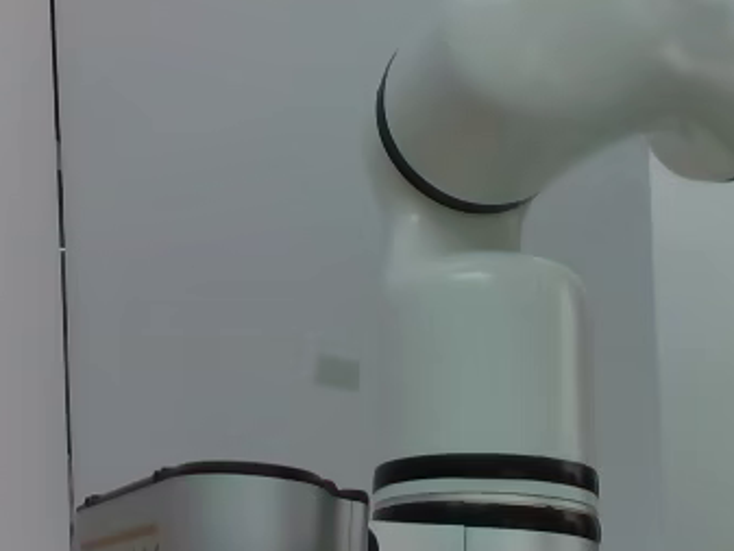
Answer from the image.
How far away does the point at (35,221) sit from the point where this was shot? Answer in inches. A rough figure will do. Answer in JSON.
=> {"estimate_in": 35}
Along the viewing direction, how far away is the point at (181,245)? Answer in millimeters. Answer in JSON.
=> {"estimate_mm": 898}
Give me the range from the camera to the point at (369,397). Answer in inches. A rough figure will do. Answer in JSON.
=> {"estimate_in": 34}
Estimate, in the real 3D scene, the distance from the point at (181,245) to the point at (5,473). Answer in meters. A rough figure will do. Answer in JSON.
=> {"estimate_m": 0.19}
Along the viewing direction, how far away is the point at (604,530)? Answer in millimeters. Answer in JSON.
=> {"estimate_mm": 821}
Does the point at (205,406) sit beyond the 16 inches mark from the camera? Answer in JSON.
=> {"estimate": true}
